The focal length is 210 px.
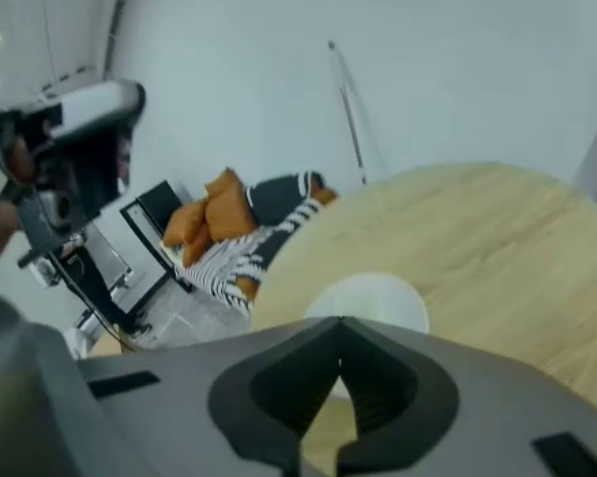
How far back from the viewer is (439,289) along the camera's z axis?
20.2 centimetres

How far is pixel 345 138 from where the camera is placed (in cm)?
84.5

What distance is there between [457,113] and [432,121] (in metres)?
0.10

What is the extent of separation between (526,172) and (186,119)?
1978 millimetres

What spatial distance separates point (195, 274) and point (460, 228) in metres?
1.64

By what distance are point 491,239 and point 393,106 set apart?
26.58 inches

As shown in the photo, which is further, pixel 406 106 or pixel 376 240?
pixel 406 106

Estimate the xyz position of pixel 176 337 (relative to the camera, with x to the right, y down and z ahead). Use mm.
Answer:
(-1276, 1008, 1977)

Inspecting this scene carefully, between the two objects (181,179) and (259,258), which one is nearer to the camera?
(259,258)

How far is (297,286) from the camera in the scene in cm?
34.2

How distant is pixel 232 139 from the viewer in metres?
1.29

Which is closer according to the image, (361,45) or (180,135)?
(361,45)

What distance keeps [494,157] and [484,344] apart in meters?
0.78

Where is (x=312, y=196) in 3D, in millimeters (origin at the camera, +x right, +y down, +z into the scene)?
(70, -215, 1057)

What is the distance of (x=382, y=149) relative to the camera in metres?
0.78

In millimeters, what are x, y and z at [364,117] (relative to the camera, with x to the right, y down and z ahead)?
(254, -496, 727)

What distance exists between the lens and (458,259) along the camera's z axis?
0.21m

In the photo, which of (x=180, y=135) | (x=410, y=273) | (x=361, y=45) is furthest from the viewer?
(x=180, y=135)

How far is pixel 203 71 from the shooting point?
3.368 feet

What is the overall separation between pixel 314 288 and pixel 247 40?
114.2 cm

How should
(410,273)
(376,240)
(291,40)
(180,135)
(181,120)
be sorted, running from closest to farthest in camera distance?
(410,273) → (376,240) → (291,40) → (181,120) → (180,135)

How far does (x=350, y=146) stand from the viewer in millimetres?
860

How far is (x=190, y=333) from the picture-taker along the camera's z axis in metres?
1.91
